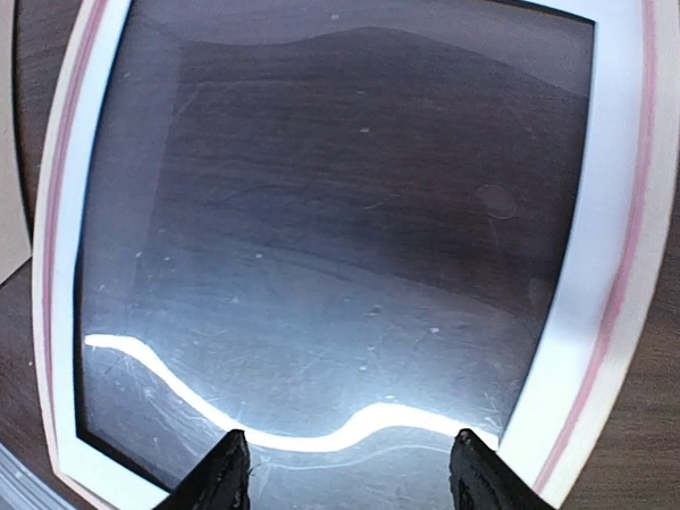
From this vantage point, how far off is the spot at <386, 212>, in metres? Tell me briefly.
That's 0.159m.
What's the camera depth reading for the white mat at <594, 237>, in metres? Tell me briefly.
The white mat at <594, 237> sits about 0.138m away.
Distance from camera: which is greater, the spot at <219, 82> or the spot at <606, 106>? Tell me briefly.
Probably the spot at <219, 82>.
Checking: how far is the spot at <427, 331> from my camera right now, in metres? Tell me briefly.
About 0.160m.
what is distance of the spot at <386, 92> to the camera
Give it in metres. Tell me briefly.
Approximately 0.154m.
